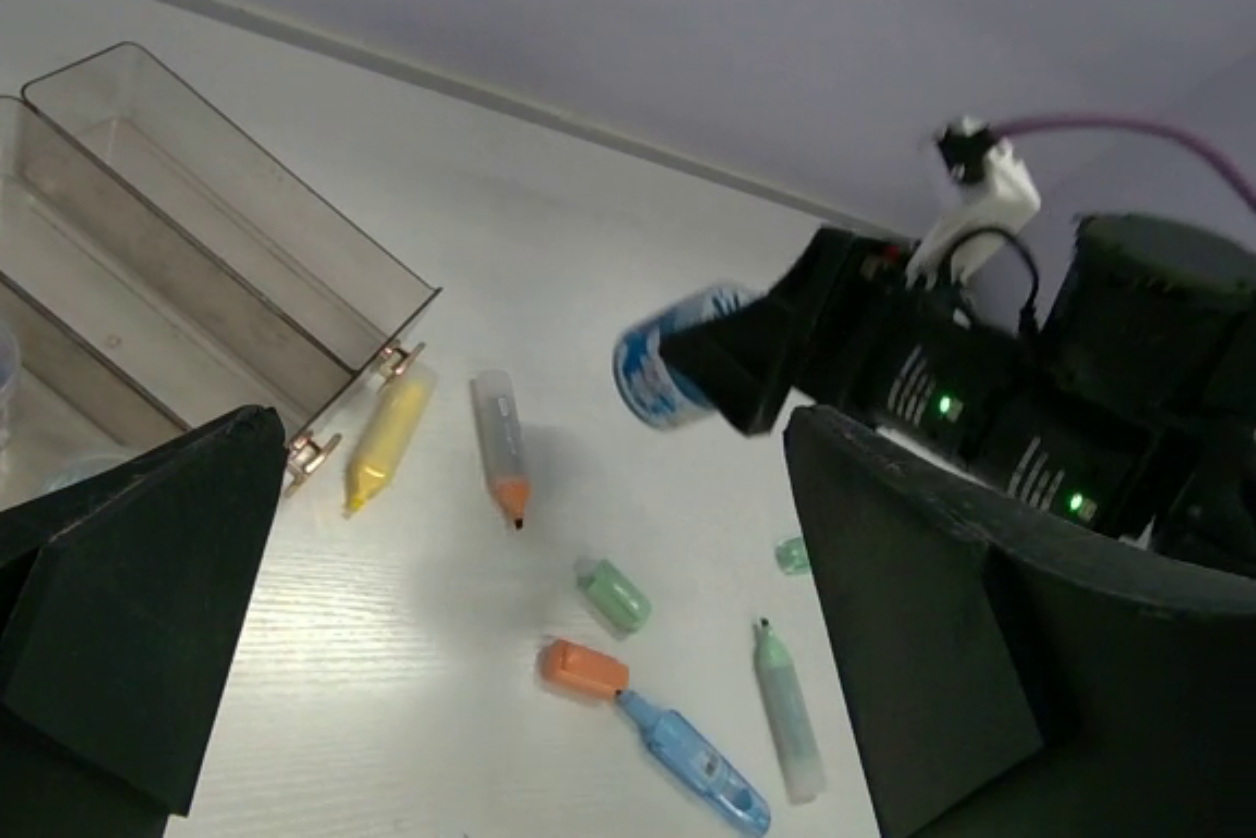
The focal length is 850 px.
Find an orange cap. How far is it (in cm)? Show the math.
Location: (582, 669)
Opposite edges: (542, 654), (623, 687)
Apparent size = sqrt((623 - 542)^2 + (687 - 654)^2) = 87 px
True size ≈ 4.8 cm
Depth = focal length * true size / apparent size = 850 * 4.8 / 87 = 46.9 cm
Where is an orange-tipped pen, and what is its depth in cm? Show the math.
Location: (499, 442)
Opposite edges: (487, 370), (517, 528)
Apparent size = sqrt((517 - 487)^2 + (528 - 370)^2) = 161 px
True size ≈ 10.3 cm
Depth = focal length * true size / apparent size = 850 * 10.3 / 161 = 54.4 cm
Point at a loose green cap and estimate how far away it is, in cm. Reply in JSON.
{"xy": [617, 595], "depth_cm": 49.6}
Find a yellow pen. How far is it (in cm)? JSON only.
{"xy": [386, 440], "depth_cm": 47.6}
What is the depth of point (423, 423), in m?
0.507
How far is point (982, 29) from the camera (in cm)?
74.1
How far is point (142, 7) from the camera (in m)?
0.567
